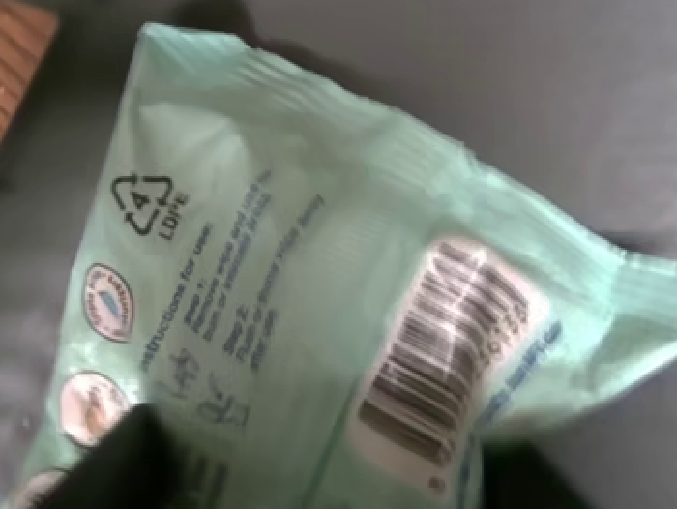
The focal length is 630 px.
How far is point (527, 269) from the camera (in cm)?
7.9
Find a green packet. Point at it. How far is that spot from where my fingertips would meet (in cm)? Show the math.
Where the fingertips would meet: at (299, 441), depth ≈ 9.5 cm
Green packet: at (360, 312), depth ≈ 7.8 cm
Forward = object depth - fingertip depth = 7.8 - 9.5 = -1.7 cm
Right of the fingertips ≈ 0.8 cm
Down from the fingertips ≈ -2.2 cm
Straight-line distance = √(forward² + right² + down²) = √((-1.7)² + 0.8² + (-2.2)²) = 2.9 cm
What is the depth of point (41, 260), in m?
0.108
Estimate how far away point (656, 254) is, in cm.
8.8
